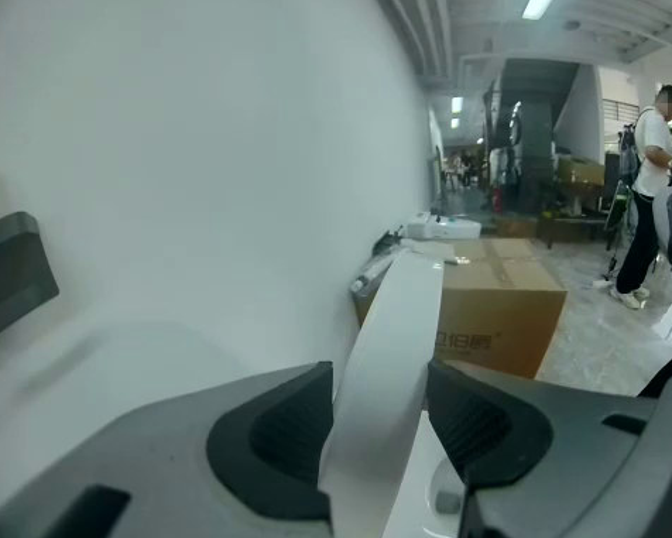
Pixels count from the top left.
The camera sees the spot at (473, 127) at a depth of 3.82 m.
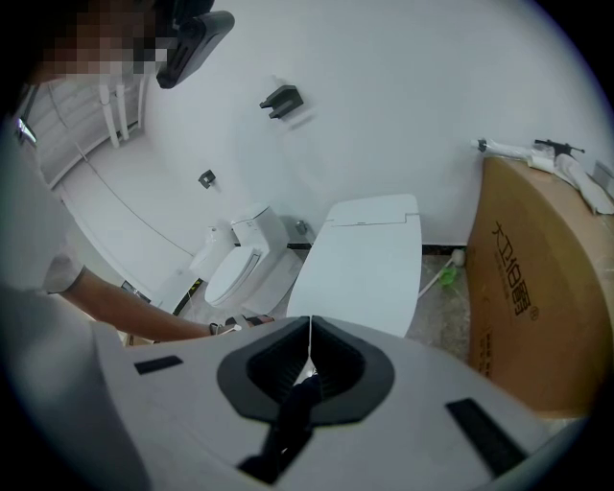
The camera sees the spot at (236, 293) at a depth of 0.80 m.
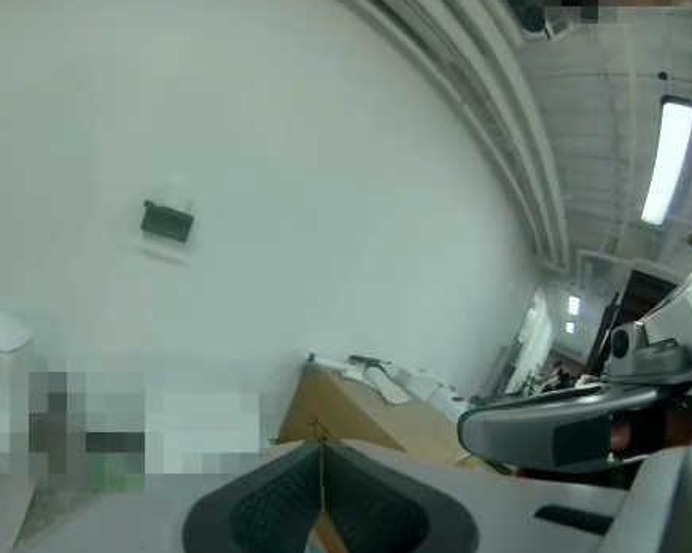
The camera sees the spot at (500, 359) at a depth of 3.19 m.
